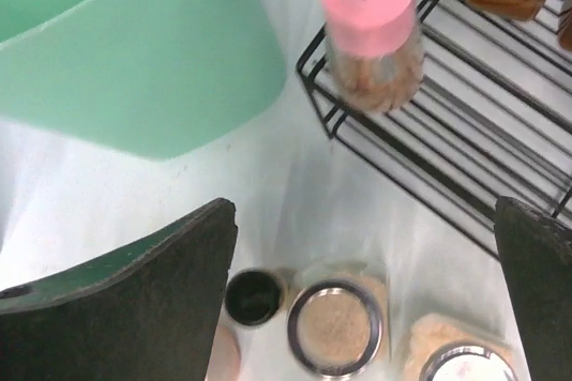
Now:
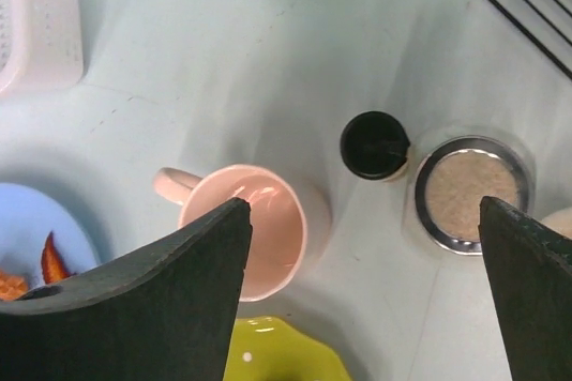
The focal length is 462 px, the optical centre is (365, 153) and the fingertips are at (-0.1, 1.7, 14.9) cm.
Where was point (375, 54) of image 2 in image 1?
[260, 201]
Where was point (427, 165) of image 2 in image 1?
[296, 309]
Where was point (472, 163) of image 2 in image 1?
[333, 300]
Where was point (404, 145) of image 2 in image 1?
[275, 293]
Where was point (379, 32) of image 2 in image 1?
[261, 182]
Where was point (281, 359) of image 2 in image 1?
out of view
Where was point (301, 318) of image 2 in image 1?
out of view
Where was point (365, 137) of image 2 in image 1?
[242, 294]
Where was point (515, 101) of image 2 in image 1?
[380, 225]
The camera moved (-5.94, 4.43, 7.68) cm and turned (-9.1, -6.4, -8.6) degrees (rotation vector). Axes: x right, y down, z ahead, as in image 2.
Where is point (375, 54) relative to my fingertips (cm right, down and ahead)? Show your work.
Match in image 1: (260, 201)
Lens distortion: small
Corrected for the turn = (260, 201) rotated by (9.1, 6.4, 8.6) degrees = (313, 115)
Disparity in x = 313 − 375 = -62 px
Pixels from centre = 313 − 365 = -52 px
Depth = (focal length × move right − pixels from centre × move ahead) / disparity = (462 × (-5.94) − (-52) × 7.68) / (-62) = (-2744.28 − (-399.36)) / (-62) = -2344.92 / (-62) = 37.8 cm
Right of the camera = (x − centre x) × depth / focal length = (375 − 365) × 37.8 / 462 = 0.8 cm
Down from the camera = (y − centre y) × depth / focal length = (54 − 153) × 37.8 / 462 = -8.1 cm
Offset = (right, down, depth) − fingertips = (0.8, -8.1, 37.8) − (-0.1, 1.7, 14.9) = (0.9, -9.8, 22.9) cm
Between the fingers? no
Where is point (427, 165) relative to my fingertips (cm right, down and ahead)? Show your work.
Match in image 1: (296, 309)
Lens distortion: small
Corrected for the turn = (296, 309) rotated by (9.1, 6.4, 8.6) degrees = (334, 222)
Disparity in x = 334 − 427 = -93 px
Pixels from centre = 334 − 365 = -31 px
Depth = (focal length × move right − pixels from centre × move ahead) / disparity = (462 × (-5.94) − (-31) × 7.68) / (-93) = (-2744.28 − (-238.08)) / (-93) = -2506.2 / (-93) = 26.9 cm
Right of the camera = (x − centre x) × depth / focal length = (427 − 365) × 26.9 / 462 = 3.6 cm
Down from the camera = (y − centre y) × depth / focal length = (165 − 153) × 26.9 / 462 = 0.7 cm
Offset = (right, down, depth) − fingertips = (3.6, 0.7, 26.9) − (-0.1, 1.7, 14.9) = (3.7, -1.0, 12.0) cm
Between the fingers? no
